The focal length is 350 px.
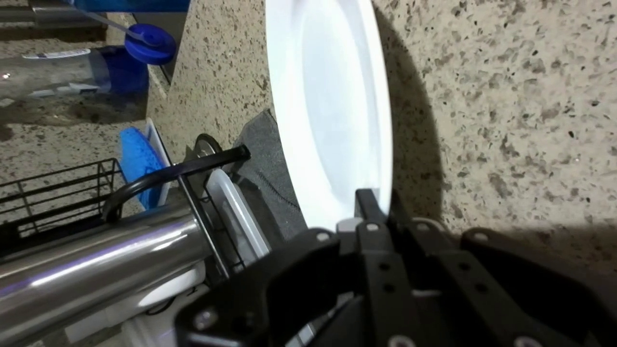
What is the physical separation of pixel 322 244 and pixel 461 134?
0.14m

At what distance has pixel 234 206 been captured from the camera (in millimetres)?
350

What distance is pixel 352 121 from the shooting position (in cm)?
21.8

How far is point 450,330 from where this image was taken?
0.08 metres

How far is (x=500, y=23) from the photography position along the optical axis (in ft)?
0.59

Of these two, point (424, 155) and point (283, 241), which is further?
point (283, 241)

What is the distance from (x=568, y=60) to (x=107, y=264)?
1.229 ft

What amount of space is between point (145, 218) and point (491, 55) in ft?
1.12

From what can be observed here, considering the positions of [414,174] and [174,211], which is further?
[174,211]

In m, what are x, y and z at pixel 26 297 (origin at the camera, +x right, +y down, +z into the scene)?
(-0.230, 0.099, 0.286)

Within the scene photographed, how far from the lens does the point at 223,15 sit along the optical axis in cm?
36.2

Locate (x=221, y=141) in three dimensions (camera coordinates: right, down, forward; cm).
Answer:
(-11.4, -4.2, 44.9)

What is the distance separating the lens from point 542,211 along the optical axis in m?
0.19

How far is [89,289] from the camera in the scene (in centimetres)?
31.5

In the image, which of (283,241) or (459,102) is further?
(283,241)

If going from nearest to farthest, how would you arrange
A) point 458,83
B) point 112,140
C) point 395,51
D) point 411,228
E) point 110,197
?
point 411,228 → point 458,83 → point 395,51 → point 110,197 → point 112,140

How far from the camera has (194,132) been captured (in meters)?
0.50

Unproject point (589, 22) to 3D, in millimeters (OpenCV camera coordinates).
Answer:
(121, -66, 154)

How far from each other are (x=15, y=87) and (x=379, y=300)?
0.59 metres

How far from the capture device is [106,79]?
1.738 feet

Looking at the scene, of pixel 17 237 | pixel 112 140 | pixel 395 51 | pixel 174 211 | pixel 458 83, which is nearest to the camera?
pixel 458 83

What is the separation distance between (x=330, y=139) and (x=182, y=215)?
21.3cm

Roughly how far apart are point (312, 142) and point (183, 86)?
0.948 feet
